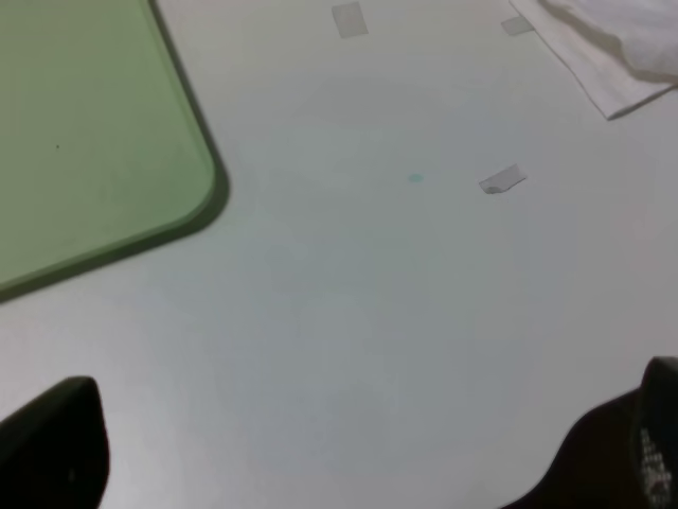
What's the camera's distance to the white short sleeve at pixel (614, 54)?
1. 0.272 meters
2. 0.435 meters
2.
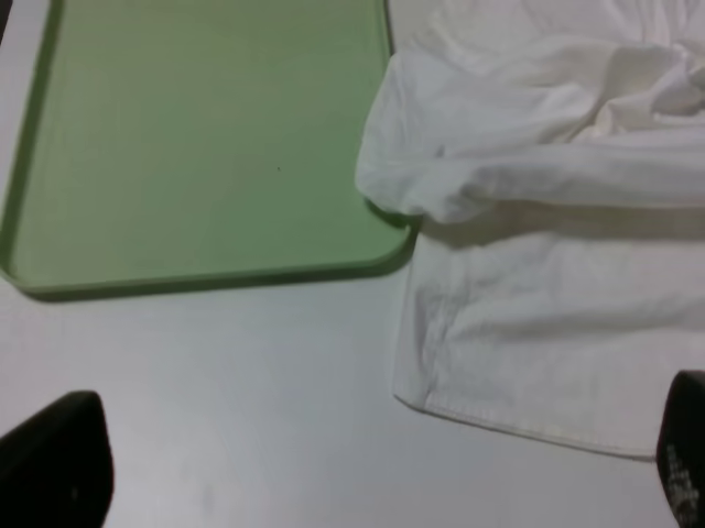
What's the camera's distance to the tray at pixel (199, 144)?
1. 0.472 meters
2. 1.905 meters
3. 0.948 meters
1.
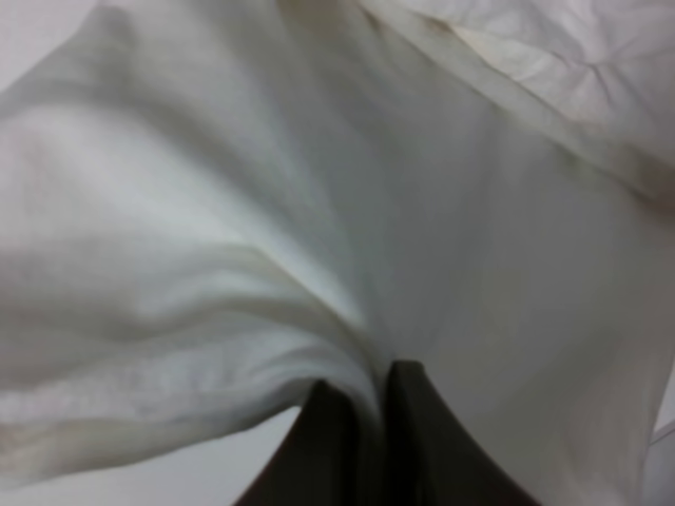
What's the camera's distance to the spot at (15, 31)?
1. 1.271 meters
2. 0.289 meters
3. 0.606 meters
2.
